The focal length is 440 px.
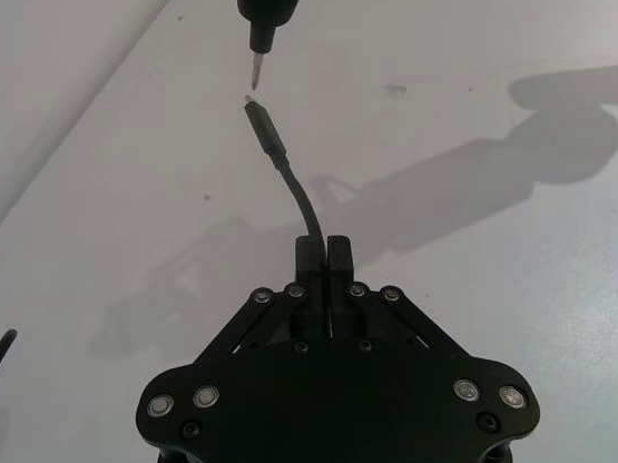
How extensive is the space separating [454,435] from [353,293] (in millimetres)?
62

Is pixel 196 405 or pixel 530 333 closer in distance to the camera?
pixel 196 405

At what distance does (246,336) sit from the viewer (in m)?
0.138

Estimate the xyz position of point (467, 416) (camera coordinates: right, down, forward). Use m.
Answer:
(0.037, 0.044, 0.104)

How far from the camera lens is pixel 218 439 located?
9.9 cm

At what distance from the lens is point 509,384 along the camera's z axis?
11.2cm

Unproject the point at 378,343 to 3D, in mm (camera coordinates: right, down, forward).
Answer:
(19, 31, 123)

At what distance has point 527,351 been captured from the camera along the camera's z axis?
11.02 inches

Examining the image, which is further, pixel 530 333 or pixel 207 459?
pixel 530 333

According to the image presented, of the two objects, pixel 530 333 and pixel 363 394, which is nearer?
pixel 363 394

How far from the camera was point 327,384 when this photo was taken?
0.112 metres

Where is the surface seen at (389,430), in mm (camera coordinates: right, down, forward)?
(18, 46, 101)

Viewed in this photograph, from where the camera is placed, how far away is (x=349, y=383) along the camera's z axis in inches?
4.41

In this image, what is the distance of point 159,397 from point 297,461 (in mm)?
38

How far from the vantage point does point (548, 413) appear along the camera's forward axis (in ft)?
0.858

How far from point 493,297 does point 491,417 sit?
0.684 feet

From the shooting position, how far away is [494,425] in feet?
0.344

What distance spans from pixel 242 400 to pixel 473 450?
0.178 feet

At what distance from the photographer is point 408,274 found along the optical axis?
310 millimetres

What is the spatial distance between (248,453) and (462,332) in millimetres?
224
